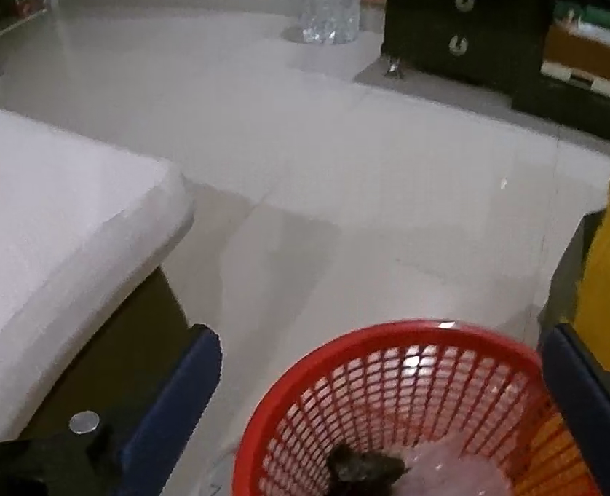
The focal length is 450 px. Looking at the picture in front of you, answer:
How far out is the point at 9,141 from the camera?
0.42m

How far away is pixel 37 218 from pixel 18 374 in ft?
0.44

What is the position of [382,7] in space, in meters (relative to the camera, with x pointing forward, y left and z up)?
(1.620, -0.289, 0.973)

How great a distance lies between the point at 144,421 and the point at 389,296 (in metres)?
0.73

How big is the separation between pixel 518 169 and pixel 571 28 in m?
0.48

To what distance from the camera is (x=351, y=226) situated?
36.02 inches

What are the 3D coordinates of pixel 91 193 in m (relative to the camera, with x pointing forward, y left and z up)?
(0.363, 0.190, 0.044)

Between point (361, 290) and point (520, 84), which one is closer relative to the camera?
point (361, 290)

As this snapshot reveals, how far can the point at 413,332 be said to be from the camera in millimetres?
274

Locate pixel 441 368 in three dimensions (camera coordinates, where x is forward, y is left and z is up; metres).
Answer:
(0.289, -0.091, -0.083)

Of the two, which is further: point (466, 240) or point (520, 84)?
point (520, 84)

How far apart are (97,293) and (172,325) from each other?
0.17m

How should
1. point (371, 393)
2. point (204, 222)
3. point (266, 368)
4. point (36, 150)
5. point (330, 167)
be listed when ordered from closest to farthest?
point (371, 393) < point (36, 150) < point (266, 368) < point (204, 222) < point (330, 167)

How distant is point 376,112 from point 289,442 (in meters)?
1.11

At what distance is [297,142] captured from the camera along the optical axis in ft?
3.74

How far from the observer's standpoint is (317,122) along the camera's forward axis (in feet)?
3.94

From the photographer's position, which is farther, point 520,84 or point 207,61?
point 207,61

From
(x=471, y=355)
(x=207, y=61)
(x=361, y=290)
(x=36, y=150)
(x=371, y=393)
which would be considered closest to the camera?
(x=471, y=355)

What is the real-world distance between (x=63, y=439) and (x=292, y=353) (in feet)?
2.17

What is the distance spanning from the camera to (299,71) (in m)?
1.44

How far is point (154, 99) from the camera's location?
1382 millimetres

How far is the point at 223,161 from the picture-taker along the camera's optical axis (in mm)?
1102

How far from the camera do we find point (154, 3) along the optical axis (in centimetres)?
221.3
